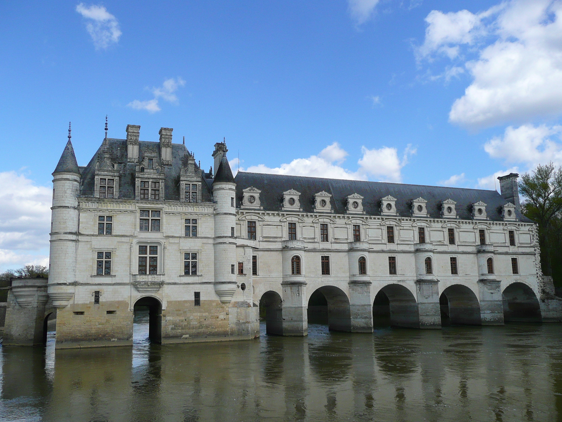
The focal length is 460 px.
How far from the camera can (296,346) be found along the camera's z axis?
32.3 m

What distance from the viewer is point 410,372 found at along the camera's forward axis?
71.2 ft

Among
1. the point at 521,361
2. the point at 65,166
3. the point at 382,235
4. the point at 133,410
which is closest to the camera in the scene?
the point at 133,410

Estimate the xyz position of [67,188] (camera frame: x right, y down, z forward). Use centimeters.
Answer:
(-1489, -157, 3189)

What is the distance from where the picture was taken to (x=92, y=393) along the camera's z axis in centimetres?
1796

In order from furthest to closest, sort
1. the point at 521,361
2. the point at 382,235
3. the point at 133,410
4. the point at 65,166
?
the point at 382,235 → the point at 65,166 → the point at 521,361 → the point at 133,410

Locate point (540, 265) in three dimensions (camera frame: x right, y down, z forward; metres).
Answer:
(27.92, 5.88, 49.79)

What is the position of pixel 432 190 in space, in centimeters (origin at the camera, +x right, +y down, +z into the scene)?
(1665, -229, 5060)

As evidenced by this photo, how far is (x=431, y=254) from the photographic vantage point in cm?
4436

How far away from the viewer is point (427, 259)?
44665mm

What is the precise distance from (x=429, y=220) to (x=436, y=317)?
946 centimetres

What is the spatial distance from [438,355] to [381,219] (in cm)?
1867

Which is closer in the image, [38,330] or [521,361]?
[521,361]

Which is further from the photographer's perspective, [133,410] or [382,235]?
[382,235]

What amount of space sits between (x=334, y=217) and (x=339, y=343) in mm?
12506

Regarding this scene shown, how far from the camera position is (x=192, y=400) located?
1653 cm

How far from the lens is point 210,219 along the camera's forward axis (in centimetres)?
3545

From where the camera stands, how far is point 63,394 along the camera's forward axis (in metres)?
17.9

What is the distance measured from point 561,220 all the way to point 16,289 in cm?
5960

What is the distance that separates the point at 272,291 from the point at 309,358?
1377 centimetres

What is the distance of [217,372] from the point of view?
72.5 ft

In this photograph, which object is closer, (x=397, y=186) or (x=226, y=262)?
(x=226, y=262)

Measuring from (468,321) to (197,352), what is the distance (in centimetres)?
3114
